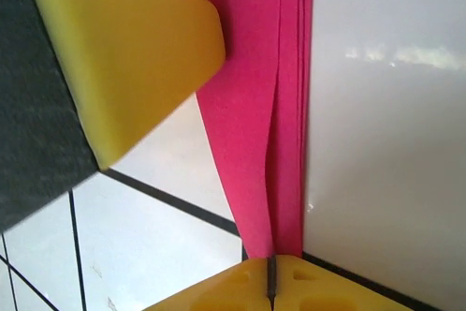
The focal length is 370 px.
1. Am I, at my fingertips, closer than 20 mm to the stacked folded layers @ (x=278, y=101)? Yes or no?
No
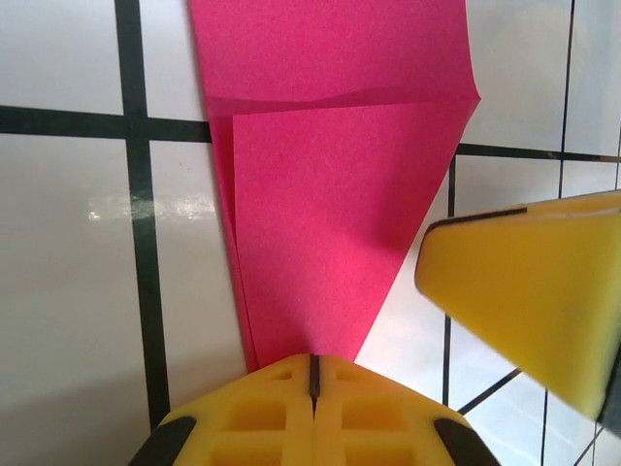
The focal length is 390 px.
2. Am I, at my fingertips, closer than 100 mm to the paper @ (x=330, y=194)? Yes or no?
Yes
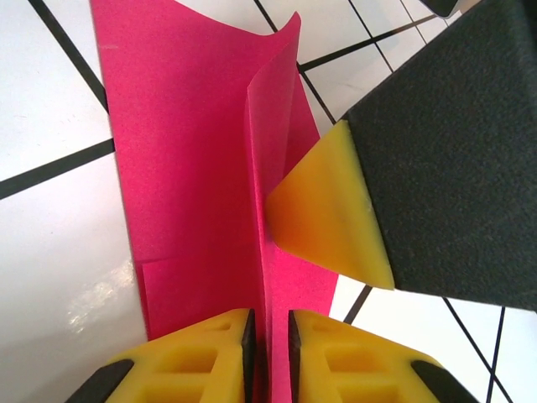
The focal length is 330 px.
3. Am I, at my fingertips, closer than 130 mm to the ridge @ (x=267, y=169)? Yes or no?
Yes
